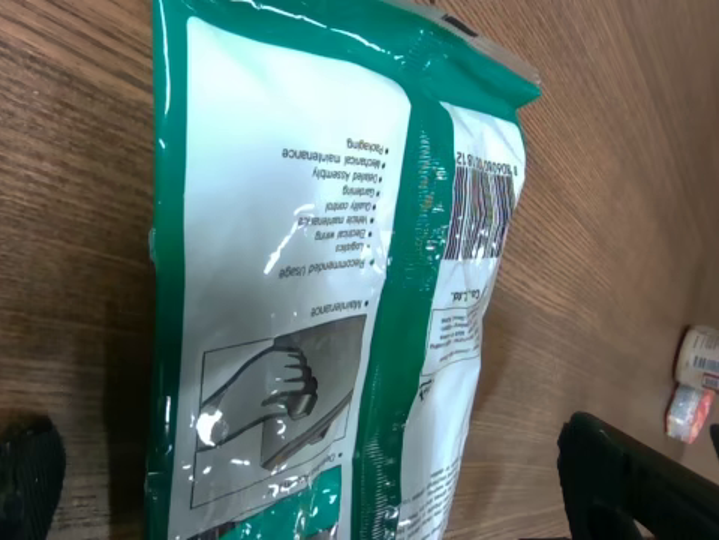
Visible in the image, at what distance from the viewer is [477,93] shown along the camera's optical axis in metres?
0.147

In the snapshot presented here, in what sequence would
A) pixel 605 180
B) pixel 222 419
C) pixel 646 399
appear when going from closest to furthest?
pixel 222 419 < pixel 605 180 < pixel 646 399

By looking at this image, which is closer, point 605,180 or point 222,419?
point 222,419

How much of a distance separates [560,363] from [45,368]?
27.7 centimetres

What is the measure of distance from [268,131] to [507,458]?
0.237m

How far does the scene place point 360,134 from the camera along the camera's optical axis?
0.114 metres

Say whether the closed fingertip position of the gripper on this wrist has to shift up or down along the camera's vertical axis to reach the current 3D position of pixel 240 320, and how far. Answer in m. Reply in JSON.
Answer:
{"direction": "up", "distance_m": 0.023}

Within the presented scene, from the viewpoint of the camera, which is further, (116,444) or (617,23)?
(617,23)

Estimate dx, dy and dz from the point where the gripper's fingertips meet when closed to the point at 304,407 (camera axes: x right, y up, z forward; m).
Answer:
(-0.004, -0.001, 0.027)

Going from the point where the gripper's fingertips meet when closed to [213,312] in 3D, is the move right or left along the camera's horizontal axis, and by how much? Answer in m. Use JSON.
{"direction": "left", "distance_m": 0.020}

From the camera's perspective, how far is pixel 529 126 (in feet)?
0.704

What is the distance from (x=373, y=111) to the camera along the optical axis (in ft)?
0.381

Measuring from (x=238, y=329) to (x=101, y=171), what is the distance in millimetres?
43

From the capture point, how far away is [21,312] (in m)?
0.087

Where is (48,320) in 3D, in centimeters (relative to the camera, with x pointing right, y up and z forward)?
(-6.2, -1.0, 9.1)

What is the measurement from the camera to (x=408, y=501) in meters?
0.163

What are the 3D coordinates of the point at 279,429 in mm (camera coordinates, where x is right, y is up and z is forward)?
(-20, -39, 116)

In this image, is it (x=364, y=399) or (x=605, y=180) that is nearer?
(x=364, y=399)

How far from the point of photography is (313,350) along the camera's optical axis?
0.120m

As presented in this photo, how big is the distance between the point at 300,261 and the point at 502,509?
0.239 meters

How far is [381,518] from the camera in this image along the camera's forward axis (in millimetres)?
158

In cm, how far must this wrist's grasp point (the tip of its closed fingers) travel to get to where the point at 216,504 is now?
3.3

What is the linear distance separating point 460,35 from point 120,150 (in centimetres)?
9.2

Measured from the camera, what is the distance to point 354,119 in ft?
0.367

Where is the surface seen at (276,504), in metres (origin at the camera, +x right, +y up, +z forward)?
(-0.021, -0.060, 0.123)

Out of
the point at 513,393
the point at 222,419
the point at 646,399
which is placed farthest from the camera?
the point at 646,399

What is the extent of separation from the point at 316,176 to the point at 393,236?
32mm
